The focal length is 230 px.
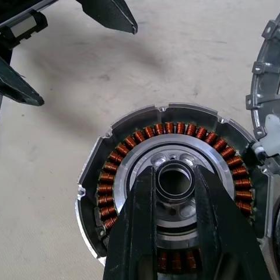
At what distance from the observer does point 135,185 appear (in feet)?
0.28

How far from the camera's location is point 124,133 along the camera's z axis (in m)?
0.12

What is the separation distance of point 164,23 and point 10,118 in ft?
0.51

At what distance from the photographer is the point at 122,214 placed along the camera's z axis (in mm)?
73

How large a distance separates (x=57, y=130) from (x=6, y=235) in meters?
0.07

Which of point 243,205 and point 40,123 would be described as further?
point 40,123

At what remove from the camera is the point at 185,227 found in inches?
3.46

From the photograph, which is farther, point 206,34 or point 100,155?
point 206,34

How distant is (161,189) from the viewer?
0.10 meters

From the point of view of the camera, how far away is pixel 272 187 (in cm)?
9.5

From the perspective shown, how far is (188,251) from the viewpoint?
3.29 inches

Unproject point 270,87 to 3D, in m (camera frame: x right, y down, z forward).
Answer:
(0.058, -0.024, 0.101)

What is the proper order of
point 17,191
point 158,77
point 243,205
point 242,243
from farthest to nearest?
point 158,77 > point 17,191 > point 243,205 > point 242,243

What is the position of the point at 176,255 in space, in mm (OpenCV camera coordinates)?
(13, 42, 83)

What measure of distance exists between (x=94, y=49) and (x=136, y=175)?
142mm

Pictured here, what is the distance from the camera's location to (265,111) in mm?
103

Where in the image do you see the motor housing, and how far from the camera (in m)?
(170,192), 0.098 m

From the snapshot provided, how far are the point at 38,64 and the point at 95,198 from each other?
145mm
